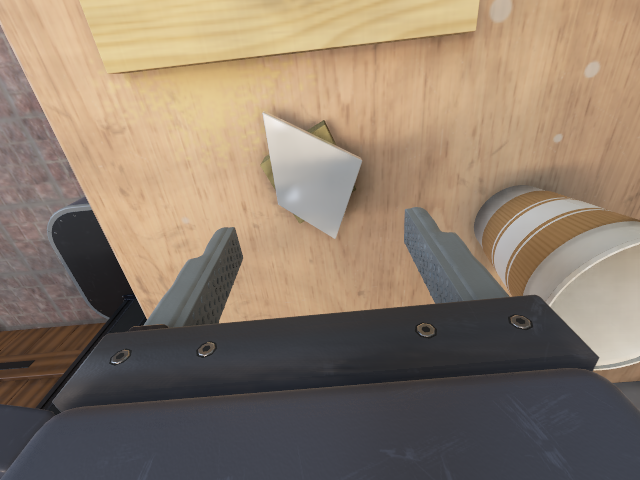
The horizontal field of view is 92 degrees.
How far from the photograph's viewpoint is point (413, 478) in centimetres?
4.4

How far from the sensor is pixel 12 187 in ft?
3.755

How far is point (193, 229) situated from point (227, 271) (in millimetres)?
132

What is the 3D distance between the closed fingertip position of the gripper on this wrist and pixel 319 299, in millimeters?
145

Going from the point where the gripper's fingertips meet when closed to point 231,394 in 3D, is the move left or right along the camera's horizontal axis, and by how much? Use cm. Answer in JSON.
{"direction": "left", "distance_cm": 1.9}

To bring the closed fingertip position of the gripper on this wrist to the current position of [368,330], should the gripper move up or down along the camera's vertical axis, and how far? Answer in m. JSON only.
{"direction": "down", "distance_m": 0.024}

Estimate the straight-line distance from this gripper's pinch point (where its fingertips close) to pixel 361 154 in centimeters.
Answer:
9.4

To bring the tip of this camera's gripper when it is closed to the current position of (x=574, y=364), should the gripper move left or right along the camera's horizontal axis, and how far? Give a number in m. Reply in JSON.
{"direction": "right", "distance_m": 0.049}

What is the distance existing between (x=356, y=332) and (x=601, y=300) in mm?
224

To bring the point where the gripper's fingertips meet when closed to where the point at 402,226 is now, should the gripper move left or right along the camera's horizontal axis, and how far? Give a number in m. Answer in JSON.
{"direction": "right", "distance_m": 0.069}

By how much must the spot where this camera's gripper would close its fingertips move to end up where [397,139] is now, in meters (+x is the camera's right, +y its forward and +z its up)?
(0.056, 0.060, 0.070)

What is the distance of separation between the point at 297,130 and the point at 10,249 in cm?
167.3

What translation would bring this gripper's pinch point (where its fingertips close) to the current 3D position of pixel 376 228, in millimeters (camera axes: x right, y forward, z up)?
(47, 95, 7)

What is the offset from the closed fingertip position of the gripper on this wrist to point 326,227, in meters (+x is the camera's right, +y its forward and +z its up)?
(0.004, 0.060, 0.006)

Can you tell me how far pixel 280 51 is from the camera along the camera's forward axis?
18.1 centimetres

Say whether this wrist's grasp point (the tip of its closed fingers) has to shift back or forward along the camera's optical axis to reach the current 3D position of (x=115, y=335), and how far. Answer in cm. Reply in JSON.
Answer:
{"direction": "back", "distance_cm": 8.5}

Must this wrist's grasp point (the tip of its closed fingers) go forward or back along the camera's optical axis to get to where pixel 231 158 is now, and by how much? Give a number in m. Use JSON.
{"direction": "forward", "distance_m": 0.065}

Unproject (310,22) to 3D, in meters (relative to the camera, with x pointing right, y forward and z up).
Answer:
(-0.005, 0.174, 0.123)

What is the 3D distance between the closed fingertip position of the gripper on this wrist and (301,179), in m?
0.058

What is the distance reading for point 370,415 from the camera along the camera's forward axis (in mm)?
53
